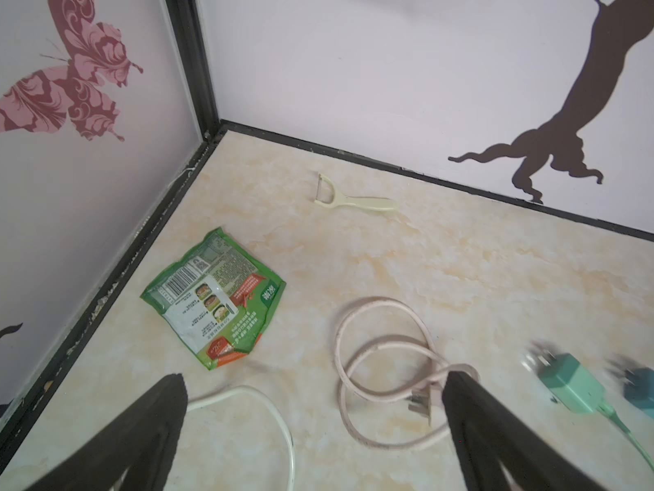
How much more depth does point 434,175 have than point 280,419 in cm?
28.0 cm
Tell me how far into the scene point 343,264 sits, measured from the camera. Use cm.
39.3 cm
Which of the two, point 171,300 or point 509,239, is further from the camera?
point 509,239
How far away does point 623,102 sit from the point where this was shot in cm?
40.0 cm
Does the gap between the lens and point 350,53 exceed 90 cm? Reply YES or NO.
NO
